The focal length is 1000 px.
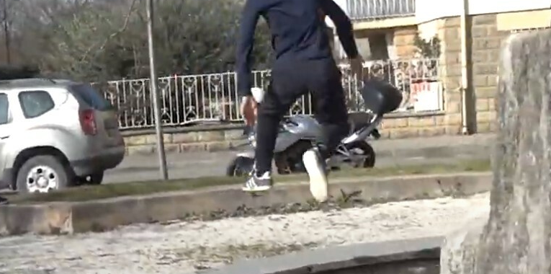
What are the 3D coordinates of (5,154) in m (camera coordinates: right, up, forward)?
(-3.66, -0.24, 13.55)

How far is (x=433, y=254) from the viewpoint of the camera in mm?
5658

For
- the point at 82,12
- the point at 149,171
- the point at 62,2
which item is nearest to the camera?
the point at 149,171

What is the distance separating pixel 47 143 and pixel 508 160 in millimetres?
10664

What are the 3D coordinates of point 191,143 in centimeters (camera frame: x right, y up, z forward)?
(-188, -14, 2232)

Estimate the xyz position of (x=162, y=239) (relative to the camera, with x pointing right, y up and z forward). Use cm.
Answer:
(-93, -84, 821)

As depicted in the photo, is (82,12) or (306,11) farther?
(82,12)

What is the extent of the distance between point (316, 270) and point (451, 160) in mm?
10357

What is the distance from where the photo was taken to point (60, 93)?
13.8m

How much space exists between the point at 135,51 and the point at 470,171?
15783 mm

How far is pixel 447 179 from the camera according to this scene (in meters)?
9.75

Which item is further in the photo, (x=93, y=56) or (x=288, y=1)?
(x=93, y=56)

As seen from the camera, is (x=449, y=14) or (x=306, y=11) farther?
(x=449, y=14)

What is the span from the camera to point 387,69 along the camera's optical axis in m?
22.3

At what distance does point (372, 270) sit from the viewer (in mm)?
5520

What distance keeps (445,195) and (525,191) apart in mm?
6405

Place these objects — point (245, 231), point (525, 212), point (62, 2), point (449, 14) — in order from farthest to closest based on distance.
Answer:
point (62, 2) > point (449, 14) > point (245, 231) > point (525, 212)

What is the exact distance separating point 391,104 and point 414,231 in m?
2.74

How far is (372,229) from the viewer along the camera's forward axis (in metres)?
8.13

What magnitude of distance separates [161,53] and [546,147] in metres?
21.5

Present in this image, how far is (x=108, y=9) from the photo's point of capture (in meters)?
27.1

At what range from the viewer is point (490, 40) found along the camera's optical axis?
2233cm

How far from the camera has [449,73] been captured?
73.1ft
